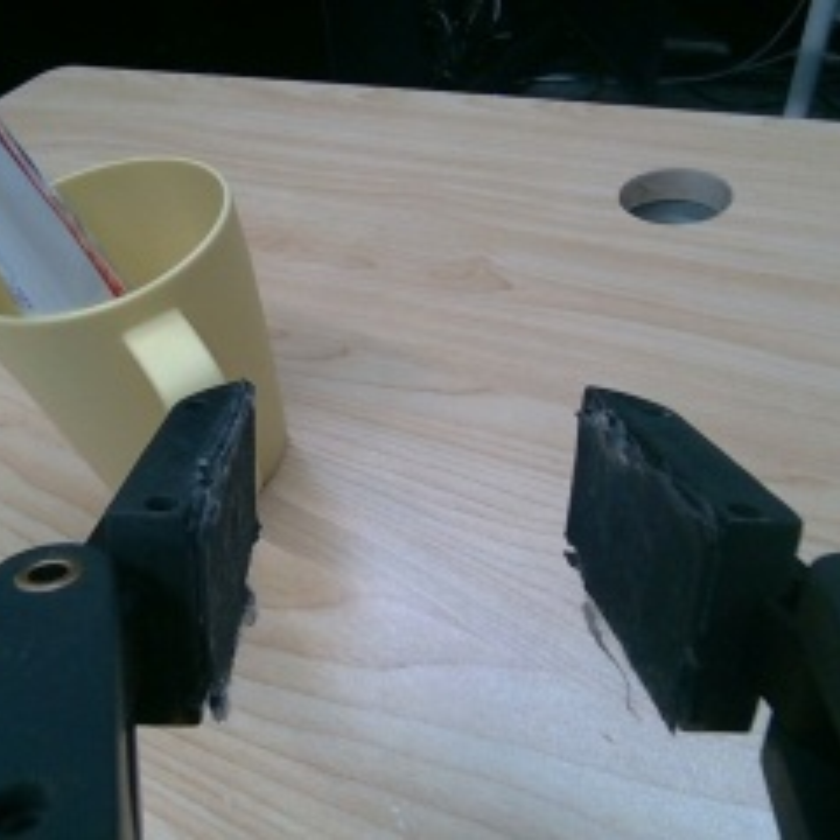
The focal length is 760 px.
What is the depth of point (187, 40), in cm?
145.9
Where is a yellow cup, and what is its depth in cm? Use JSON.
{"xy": [113, 358], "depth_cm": 20.3}
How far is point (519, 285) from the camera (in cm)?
33.1
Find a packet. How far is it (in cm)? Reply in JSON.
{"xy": [47, 253], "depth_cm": 18.5}
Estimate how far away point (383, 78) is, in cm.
160.6
